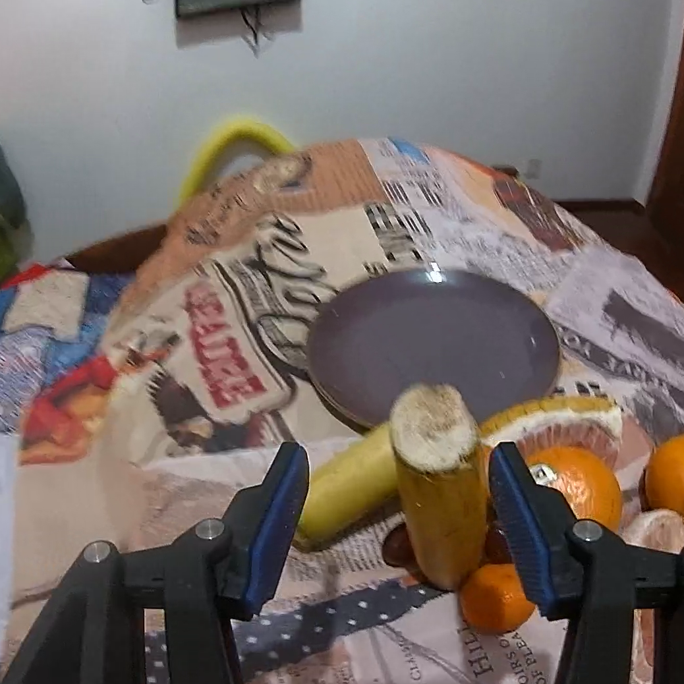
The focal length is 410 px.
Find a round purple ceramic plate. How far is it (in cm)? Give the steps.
Location: (437, 326)
Opposite edges: (307, 353), (556, 340)
Size in the image = √((556 − 307)² + (353 − 340)²) = 249 px
Actual size ≈ 19.1 cm
Distance from the camera = focal length × actual size ÷ size in the image = 410 × 19.1 ÷ 249 = 31.4 cm
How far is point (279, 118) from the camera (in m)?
1.186
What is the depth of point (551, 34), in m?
1.233
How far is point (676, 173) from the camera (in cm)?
167.7
